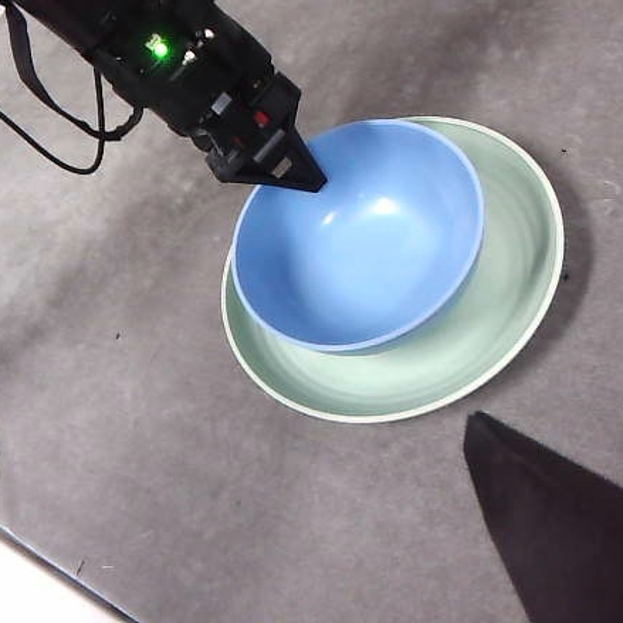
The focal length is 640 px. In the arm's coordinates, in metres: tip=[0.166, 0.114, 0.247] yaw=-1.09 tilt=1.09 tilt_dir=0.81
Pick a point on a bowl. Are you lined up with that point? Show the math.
Bowl: pixel (342, 267)
Going straight down, the gripper lands at: (503, 609)
Offset right in the picture ≈ -0.044 m
Offset up in the picture ≈ 0.189 m
Picture right, in the arm's axes = (cos(yaw), sin(yaw)) = (cos(-1.09), sin(-1.09)) = (0.462, -0.887)
Picture up, in the arm's axes = (-sin(yaw), cos(yaw)) = (0.887, 0.462)
Move = offset right × picture right + offset up × picture up = -0.044 × (0.462, -0.887) + 0.189 × (0.887, 0.462) = (0.147, 0.126) m
Goal = tip + move = (0.166, 0.114) + (0.147, 0.126) = (0.313, 0.240) m
Distance to move = √(0.147² + 0.126²) = 0.194 m
Lined up (within 0.02 m)? 0.194 ≥ 0.02, so no
